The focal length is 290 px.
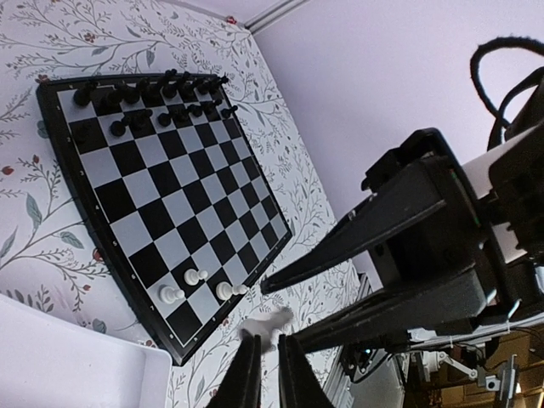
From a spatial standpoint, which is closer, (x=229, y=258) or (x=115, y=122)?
(x=115, y=122)

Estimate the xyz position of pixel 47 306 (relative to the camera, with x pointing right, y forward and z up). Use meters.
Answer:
(-0.165, 0.161, -0.079)

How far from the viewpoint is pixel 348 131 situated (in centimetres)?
66.3

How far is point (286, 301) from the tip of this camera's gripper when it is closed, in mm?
337

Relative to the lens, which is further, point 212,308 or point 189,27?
point 189,27

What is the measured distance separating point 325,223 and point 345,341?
545 mm

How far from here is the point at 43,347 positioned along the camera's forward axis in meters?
0.146

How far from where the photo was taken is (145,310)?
0.217 m

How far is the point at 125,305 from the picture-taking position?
0.217 m

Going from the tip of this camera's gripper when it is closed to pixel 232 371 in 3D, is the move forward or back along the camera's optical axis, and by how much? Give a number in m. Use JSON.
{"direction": "back", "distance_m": 0.024}

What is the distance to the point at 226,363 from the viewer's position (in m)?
0.285

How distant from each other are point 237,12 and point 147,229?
0.569 metres

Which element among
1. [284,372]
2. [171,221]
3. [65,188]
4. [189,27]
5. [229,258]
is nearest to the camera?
[284,372]

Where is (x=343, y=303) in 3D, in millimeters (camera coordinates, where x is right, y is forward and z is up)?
(161, 588, -223)

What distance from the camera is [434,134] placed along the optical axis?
121 mm

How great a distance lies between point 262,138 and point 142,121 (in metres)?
0.268

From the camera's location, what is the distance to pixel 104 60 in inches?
10.43

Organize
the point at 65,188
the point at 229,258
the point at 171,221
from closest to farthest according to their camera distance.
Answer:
the point at 65,188, the point at 171,221, the point at 229,258

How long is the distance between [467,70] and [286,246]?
21.65 inches

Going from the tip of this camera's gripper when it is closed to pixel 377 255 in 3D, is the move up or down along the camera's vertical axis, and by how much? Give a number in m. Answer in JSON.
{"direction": "up", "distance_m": 0.021}

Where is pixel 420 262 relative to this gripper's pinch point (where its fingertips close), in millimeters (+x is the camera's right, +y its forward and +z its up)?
(75, 37, 21)

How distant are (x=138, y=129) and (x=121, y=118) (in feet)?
0.070

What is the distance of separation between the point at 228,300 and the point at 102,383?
6.26 inches

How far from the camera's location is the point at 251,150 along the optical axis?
431 mm

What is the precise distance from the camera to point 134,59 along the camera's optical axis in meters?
0.303

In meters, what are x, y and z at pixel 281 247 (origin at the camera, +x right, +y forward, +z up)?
(0.018, 0.419, -0.070)

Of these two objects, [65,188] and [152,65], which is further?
[152,65]
